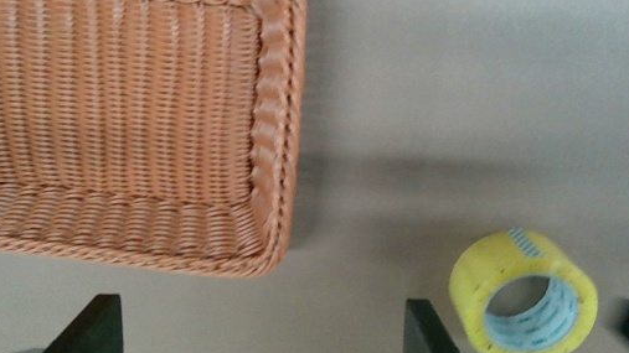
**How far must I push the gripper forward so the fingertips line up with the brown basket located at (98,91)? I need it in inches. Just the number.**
9.9

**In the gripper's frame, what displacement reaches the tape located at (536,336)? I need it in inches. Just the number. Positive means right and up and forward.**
[9.0, -5.3, 10.1]

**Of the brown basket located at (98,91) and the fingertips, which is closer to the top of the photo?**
the brown basket located at (98,91)

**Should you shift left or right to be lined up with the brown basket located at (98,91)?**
left

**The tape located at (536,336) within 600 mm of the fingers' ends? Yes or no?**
yes

